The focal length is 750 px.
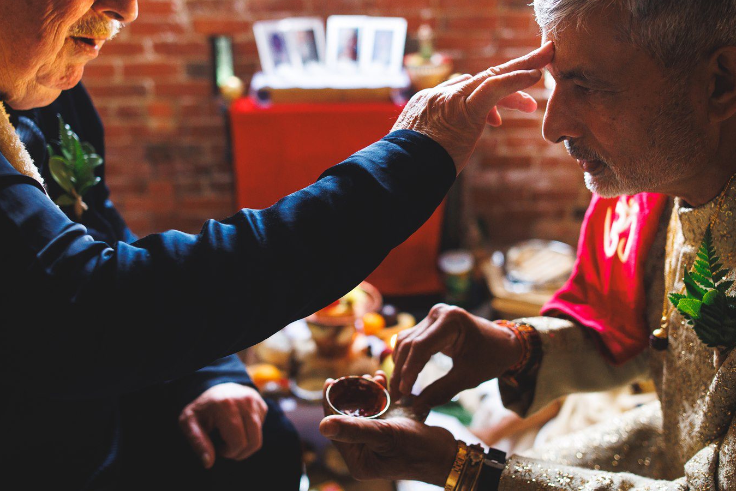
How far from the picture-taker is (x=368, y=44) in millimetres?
3698

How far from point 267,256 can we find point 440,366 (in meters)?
1.18

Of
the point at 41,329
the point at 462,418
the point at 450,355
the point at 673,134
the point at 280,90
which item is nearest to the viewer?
the point at 41,329

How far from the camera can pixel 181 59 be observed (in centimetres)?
401

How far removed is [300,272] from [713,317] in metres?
0.72

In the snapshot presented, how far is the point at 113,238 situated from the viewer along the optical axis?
188 centimetres

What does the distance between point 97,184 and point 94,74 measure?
2421 mm

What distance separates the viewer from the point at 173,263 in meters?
1.18

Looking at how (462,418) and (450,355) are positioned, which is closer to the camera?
(450,355)

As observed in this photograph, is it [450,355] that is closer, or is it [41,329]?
[41,329]

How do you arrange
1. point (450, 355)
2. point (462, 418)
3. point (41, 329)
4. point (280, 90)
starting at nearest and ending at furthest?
1. point (41, 329)
2. point (450, 355)
3. point (462, 418)
4. point (280, 90)

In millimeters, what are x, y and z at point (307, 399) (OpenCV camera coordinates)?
(-218, 551, 2727)

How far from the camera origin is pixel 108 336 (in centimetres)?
114

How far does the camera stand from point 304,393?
8.98 ft

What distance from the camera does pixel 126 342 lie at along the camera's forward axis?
1.15m

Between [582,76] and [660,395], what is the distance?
79 centimetres

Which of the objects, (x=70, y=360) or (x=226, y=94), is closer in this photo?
(x=70, y=360)

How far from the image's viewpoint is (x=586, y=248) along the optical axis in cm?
187

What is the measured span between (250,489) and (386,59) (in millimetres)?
2416

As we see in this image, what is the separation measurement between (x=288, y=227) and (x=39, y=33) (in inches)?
24.7

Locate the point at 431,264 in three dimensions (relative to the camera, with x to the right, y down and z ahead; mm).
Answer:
(328, 98, 3892)

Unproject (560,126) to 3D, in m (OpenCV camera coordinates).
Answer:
(0.37, -0.23, 1.42)

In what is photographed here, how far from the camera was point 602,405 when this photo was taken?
2469 mm
